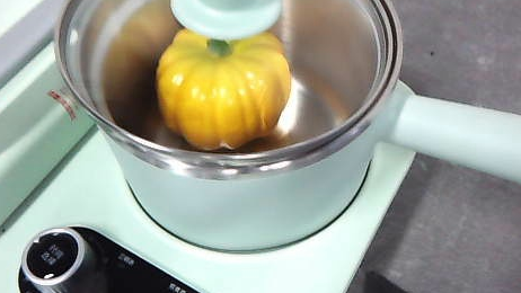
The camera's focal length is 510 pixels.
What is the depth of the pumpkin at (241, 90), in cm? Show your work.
Physical span ≈ 7.7 cm
Endpoints: (157, 87), (290, 93)
Span in pixels = √((290 − 157)² + (93 − 87)²) = 133 px
Depth = focal length × physical span ÷ span in pixels = 510 × 7.7 ÷ 133 = 29.5 cm
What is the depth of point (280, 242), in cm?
27.3
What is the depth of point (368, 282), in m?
0.117
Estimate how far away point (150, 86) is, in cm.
30.6
